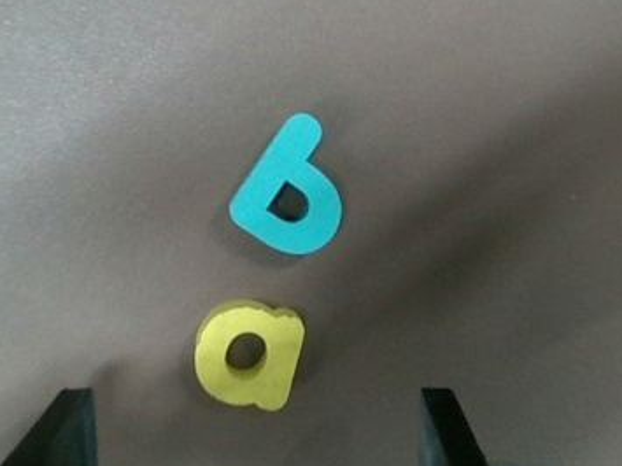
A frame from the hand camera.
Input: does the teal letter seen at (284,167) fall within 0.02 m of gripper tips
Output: No
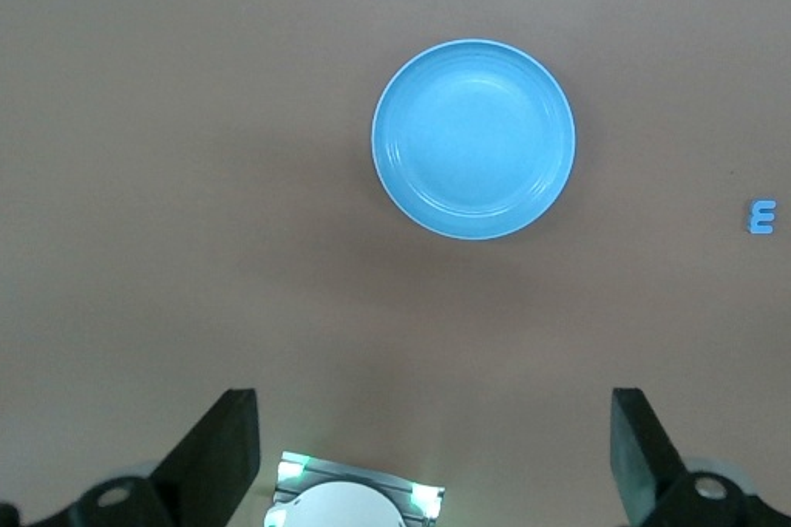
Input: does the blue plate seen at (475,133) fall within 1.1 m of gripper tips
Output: Yes
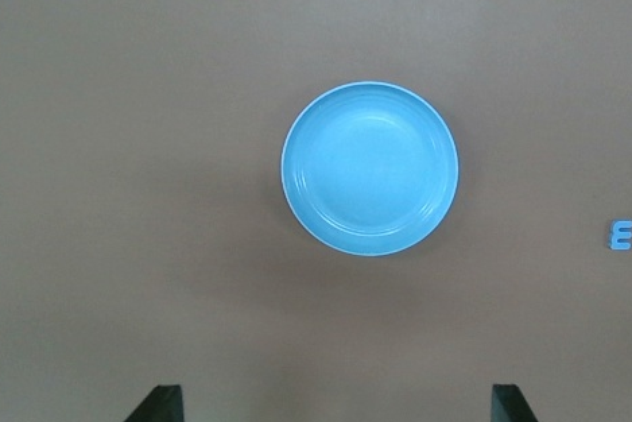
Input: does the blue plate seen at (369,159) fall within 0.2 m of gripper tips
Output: No
